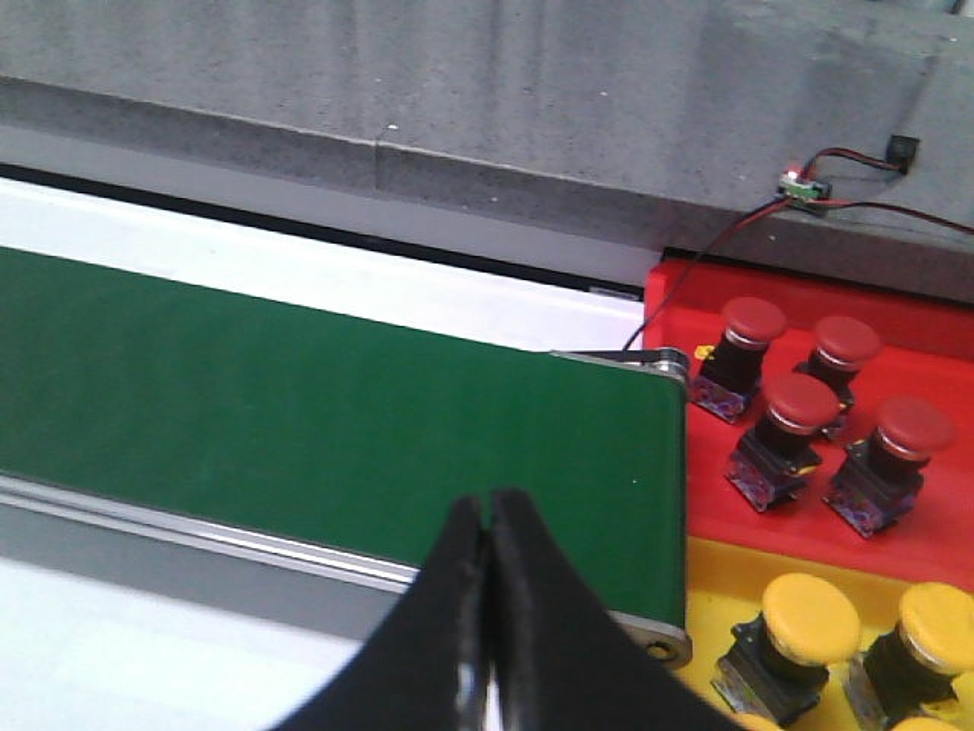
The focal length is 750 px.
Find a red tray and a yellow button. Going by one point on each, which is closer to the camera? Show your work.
Red tray: pixel (924, 358), depth ≈ 54.6 cm
Yellow button: pixel (810, 617), depth ≈ 29.9 cm
Comparison: 29.9 < 54.6
Closer: yellow button
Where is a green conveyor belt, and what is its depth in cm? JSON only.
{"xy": [271, 418], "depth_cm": 36.8}
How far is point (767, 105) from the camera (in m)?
0.654
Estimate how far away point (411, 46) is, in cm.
68.6
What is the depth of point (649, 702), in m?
0.063
